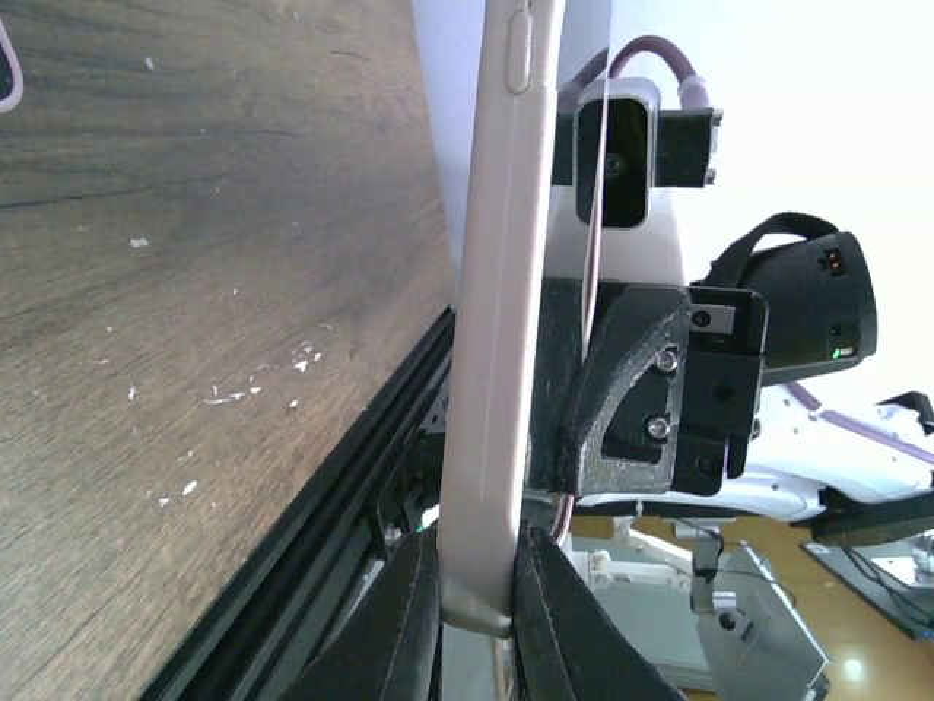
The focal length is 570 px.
Input: Please determine whether the phone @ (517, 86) exceeds 0.14 m in straight-line distance from the gripper's fingertips.
Output: No.
Input: From the phone @ (517, 86), in which camera directions and by how much does the side button @ (520, 25) lie? Left/right, up/down, forward/back please. I need it in meters. Roughly is fine. Use signs: + is left and up and forward.
Output: +0.00, +0.01, +0.00
